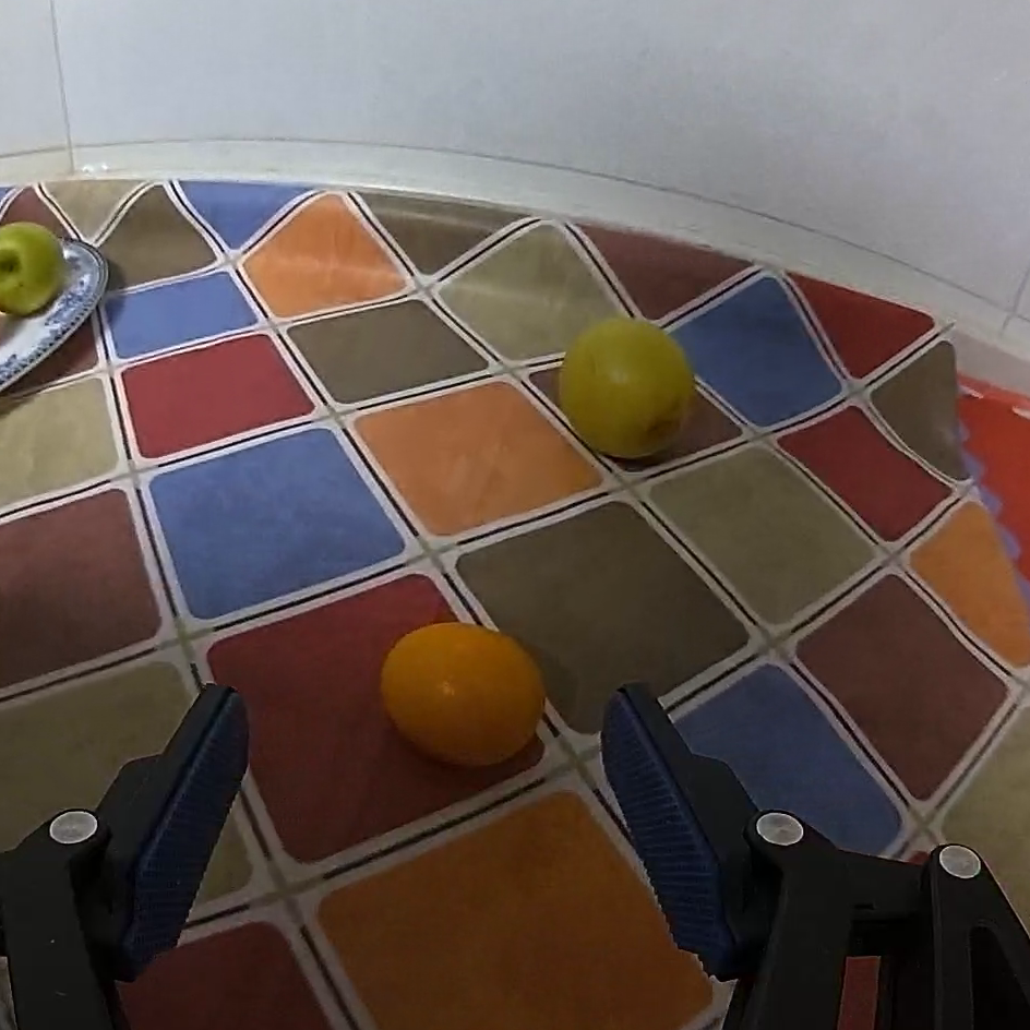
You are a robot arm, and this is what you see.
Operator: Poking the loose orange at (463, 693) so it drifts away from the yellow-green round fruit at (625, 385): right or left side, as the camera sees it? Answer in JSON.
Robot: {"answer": "right"}
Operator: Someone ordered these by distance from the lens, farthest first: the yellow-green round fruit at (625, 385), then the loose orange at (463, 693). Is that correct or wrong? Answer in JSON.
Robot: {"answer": "correct"}
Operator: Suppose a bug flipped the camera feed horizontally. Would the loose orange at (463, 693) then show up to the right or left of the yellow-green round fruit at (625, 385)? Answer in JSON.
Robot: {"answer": "right"}
